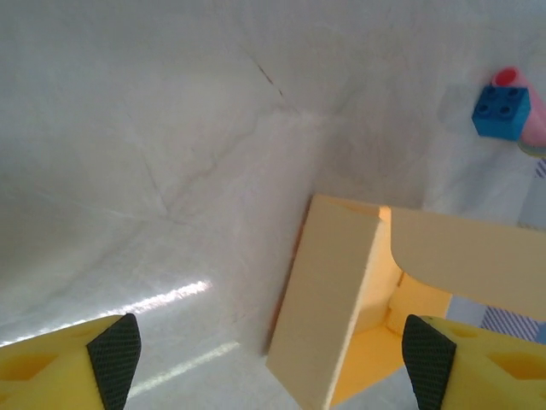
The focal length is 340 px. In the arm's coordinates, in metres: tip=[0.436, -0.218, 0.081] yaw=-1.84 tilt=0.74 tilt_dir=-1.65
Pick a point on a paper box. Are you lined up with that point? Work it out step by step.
Paper box: pixel (328, 295)
Going straight down, the gripper lands at: (173, 260)
Error right in the picture ≈ 0.064 m
Error up in the picture ≈ -0.031 m
Picture right, in the arm's axes = (cos(yaw), sin(yaw)) = (cos(-1.84), sin(-1.84)) = (-0.266, -0.964)
Picture up, in the arm's axes = (-sin(yaw), cos(yaw)) = (0.964, -0.266)
Move = error right × picture right + error up × picture up = 0.064 × (-0.266, -0.964) + (-0.031) × (0.964, -0.266) = (-0.047, -0.053) m
Goal = tip + move = (0.436, -0.218) + (-0.047, -0.053) = (0.389, -0.271) m
Distance to move = √((-0.047)² + (-0.053)²) = 0.071 m
Lined up (within 0.02 m)? 0.071 ≥ 0.02, so no
